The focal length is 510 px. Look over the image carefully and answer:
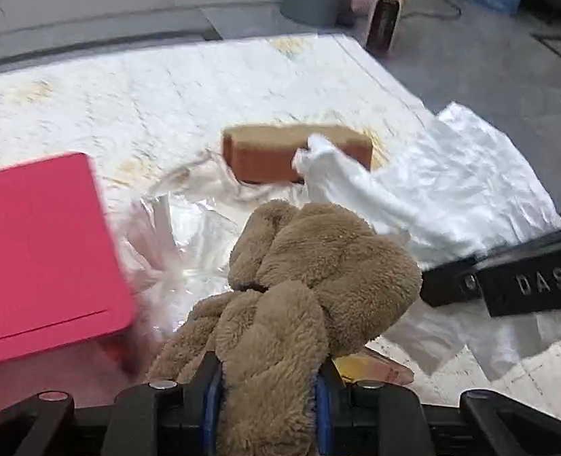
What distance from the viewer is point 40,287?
193 mm

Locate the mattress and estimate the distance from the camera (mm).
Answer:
(108,102), 495 mm

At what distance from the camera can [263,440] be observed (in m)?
0.114

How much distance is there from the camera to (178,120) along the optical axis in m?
0.485

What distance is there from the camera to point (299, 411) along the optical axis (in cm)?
11.7

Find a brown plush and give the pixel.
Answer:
(298, 278)

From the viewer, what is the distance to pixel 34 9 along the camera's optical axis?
142.2 cm

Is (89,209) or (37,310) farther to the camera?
(89,209)

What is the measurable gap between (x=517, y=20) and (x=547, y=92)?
2.693ft

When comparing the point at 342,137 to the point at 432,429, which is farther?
the point at 342,137

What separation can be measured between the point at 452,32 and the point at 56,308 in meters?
2.034

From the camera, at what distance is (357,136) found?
1.371 ft

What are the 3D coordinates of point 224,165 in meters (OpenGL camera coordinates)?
(-0.046, 0.051, -0.414)

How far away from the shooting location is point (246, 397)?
0.120m

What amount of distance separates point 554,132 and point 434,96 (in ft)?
1.390

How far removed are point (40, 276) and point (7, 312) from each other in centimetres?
2.2

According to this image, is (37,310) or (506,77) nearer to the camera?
(37,310)

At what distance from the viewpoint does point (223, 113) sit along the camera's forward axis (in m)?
0.504

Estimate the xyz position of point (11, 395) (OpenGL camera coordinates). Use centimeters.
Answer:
(-12.5, -7.7, -20.4)
